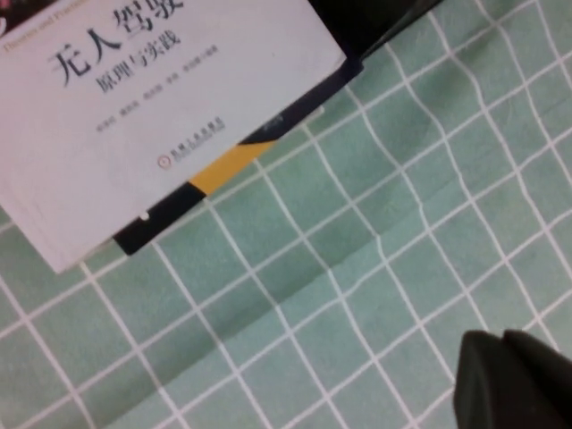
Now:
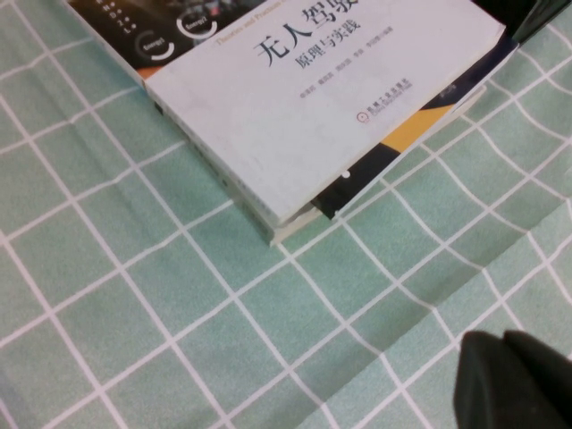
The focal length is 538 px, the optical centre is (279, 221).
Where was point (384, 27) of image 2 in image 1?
[208, 45]
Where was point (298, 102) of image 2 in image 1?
[93, 137]
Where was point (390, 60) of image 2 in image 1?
[207, 90]
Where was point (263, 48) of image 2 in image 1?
[59, 61]
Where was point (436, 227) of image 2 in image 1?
[248, 251]
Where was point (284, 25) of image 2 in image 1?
[89, 30]
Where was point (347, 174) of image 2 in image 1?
[145, 216]
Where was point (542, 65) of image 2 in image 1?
[406, 68]
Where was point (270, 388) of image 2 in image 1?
[53, 408]
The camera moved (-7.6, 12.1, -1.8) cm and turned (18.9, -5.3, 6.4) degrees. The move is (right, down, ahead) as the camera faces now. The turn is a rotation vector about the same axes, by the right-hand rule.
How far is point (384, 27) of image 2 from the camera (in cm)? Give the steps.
Same point in image 1: (208, 45)
Lens distortion: small
With the camera's turn undone = (208, 45) rotated by (-18.9, 5.3, -6.4) degrees = (252, 235)
Disparity in y = 235 - 27 = 208 px
Pixels from centre = 235 - 221 = 14 px
Depth = (focal length * move down - pixels from centre * move ahead) / disparity = (538 * 12.1 - 14 * (-1.8)) / 208 = (6509.8 - (-25.2)) / 208 = 6535 / 208 = 31.4 cm
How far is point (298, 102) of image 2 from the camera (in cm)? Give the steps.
Same point in image 1: (93, 137)
Lens distortion: small
With the camera's turn undone = (93, 137) rotated by (-18.9, 5.3, -6.4) degrees = (148, 334)
Disparity in y = 334 - 102 = 232 px
Pixels from centre = 334 - 221 = 113 px
Depth = (focal length * move down - pixels from centre * move ahead) / disparity = (538 * 12.1 - 113 * (-1.8)) / 232 = (6509.8 - (-203.4)) / 232 = 6713.2 / 232 = 28.9 cm
